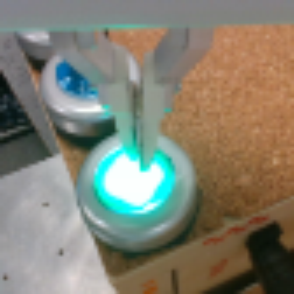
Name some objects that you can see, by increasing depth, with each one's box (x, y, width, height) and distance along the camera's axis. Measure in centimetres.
- round silver push light: [77, 136, 123, 116], 18.9 cm
- round silver push light: [38, 56, 102, 80], 22.5 cm
- wooden board: [60, 24, 234, 252], 26.1 cm
- round silver push light: [18, 32, 34, 31], 26.2 cm
- perforated metal plate: [0, 154, 116, 140], 66.6 cm

